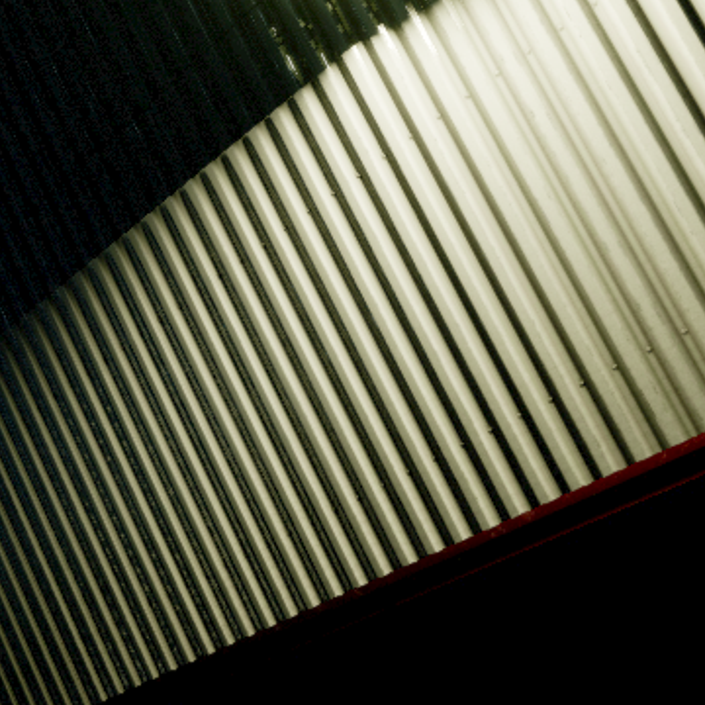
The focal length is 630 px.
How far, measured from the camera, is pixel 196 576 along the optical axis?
1.95 meters

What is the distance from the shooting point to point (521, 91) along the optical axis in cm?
142

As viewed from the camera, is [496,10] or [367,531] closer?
[496,10]

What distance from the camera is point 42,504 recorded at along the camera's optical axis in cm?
224

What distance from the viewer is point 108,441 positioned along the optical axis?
6.83 feet

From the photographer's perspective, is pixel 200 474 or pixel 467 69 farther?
pixel 200 474

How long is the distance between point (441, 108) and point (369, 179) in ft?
0.81

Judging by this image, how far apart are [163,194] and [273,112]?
0.42 m

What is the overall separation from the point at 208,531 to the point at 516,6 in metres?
1.61

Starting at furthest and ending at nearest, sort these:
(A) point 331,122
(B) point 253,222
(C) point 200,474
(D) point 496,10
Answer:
1. (C) point 200,474
2. (B) point 253,222
3. (A) point 331,122
4. (D) point 496,10

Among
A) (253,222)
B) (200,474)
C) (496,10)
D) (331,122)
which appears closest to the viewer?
(496,10)

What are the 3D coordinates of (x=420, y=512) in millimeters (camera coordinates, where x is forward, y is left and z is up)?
(1588, -178, -413)

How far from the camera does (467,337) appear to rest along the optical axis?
59.3 inches

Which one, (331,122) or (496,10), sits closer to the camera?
(496,10)

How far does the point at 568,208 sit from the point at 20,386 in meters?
1.84

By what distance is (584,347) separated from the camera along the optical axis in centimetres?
137

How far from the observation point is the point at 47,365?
86.0 inches

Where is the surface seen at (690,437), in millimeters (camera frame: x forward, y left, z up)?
(1271, -740, -188)

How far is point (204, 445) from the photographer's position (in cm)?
191

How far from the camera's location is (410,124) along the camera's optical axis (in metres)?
1.55

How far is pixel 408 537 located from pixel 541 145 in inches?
40.0

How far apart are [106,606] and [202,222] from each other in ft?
4.14

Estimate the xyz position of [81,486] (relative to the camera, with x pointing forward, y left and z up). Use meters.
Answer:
(2.15, 0.85, -0.44)
